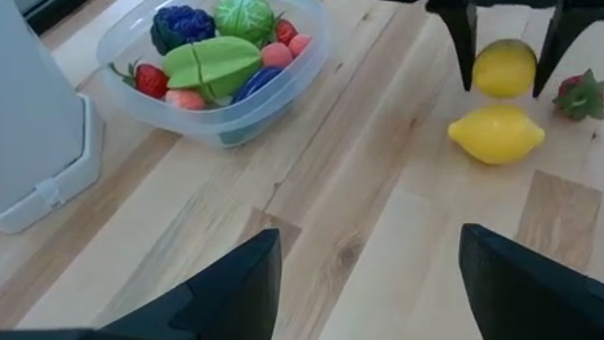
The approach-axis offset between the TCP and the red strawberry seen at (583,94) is 0.230 meters.
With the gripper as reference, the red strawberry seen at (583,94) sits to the right.
